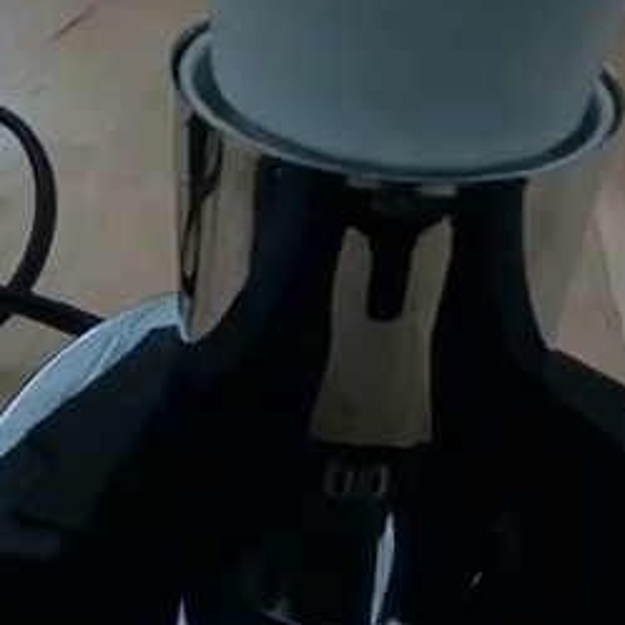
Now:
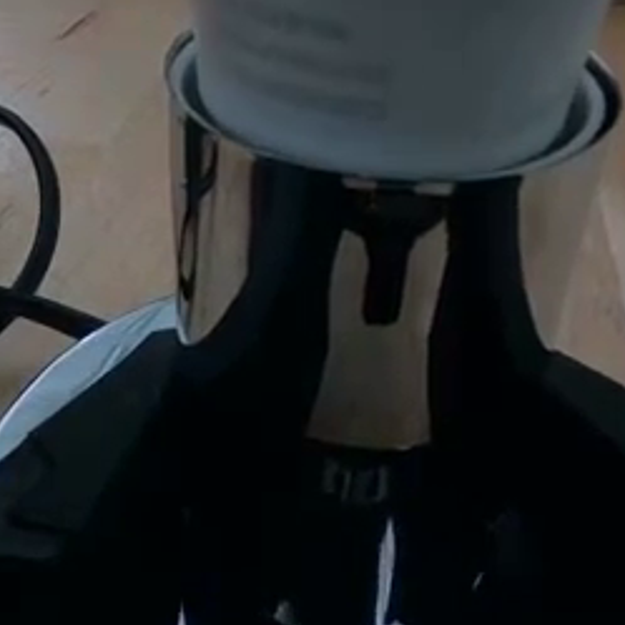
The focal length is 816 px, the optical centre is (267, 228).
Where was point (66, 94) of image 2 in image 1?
[61, 93]
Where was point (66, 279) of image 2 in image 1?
[60, 277]
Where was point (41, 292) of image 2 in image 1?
[36, 290]
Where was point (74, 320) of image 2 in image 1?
[70, 317]
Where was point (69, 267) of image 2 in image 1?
[63, 264]
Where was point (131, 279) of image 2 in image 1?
[127, 277]
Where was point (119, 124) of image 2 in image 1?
[114, 123]
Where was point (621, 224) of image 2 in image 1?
[615, 219]
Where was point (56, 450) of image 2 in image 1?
on the gripper
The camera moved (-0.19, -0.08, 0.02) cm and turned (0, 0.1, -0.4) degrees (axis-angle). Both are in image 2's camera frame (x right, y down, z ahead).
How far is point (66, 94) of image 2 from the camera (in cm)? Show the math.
In image 1: (61, 93)
Lens distortion: small
Without the rotation = (61, 93) rotated by (0, -0.1, 0.4) degrees = (60, 91)
Parallax in x = 60 − 66 = -6 px, too small to triangulate
Depth ≈ 25.1 cm
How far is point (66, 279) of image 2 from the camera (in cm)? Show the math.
In image 1: (60, 277)
Lens distortion: small
Without the rotation = (60, 277) rotated by (0, -0.1, 0.4) degrees = (58, 276)
Parallax in x = 58 − 66 = -8 px, too small to triangulate
Depth ≈ 17.7 cm
